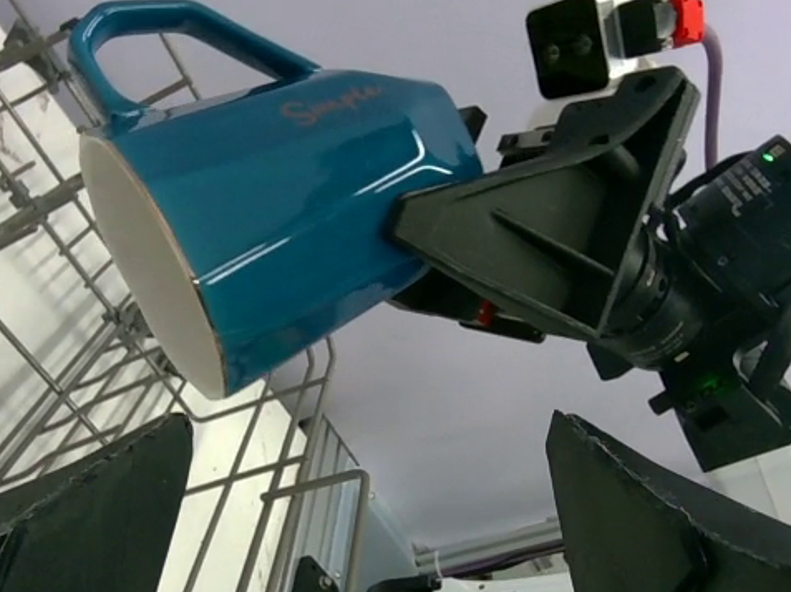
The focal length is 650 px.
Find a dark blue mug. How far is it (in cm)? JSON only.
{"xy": [242, 206], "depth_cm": 16.4}
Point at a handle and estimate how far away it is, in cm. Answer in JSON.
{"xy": [120, 17], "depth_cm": 18.5}
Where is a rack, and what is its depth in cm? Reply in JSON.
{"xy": [10, 357], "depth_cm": 42.6}
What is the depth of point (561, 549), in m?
0.927
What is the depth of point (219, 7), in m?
0.539
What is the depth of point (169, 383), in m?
0.513
